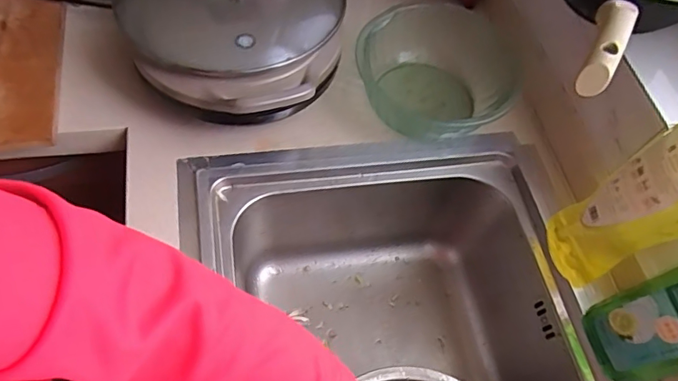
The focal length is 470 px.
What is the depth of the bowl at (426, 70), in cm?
67.1
